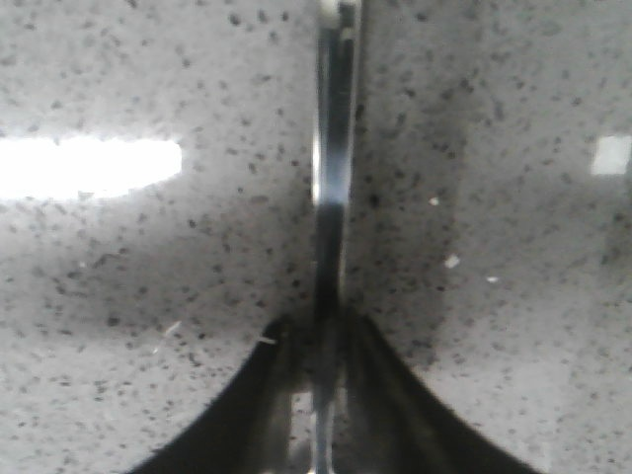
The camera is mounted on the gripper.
In the real scene, the surface at (29, 113) and the surface at (489, 42) are separated by 9.4 centimetres, point to point.
In the real scene, the surface at (234, 150) and the surface at (315, 269) are separated by 3.4 centimetres, point to point.
In the real scene, the surface at (580, 41) and the surface at (154, 279) are separated by 10.7 centimetres, point to point.
The estimated depth of the surface at (154, 279) from the camera is 11.2 centimetres.
Relative to the camera, the surface at (315, 269) sits at a depth of 11.6 centimetres.
The z-distance from the camera to the surface at (568, 109) is 11.0 centimetres.
